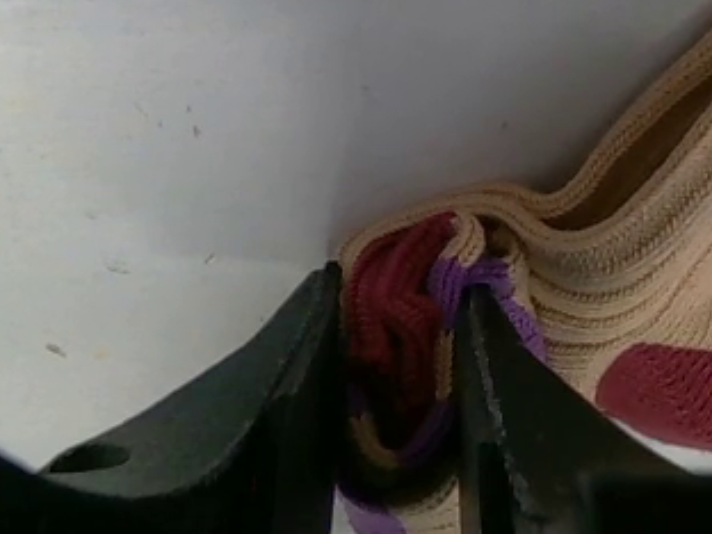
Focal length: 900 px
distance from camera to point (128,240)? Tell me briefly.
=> Maybe 14.4 cm.
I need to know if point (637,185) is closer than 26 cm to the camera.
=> yes
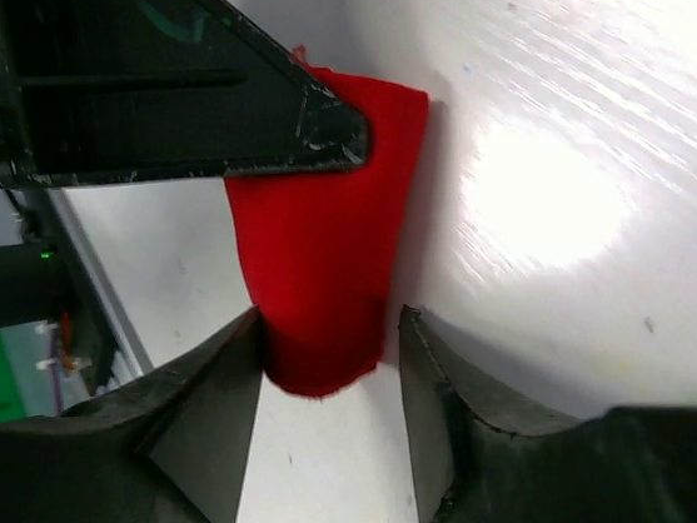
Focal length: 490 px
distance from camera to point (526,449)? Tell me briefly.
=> Maybe 4.4 cm.
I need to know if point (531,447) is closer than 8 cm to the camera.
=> yes
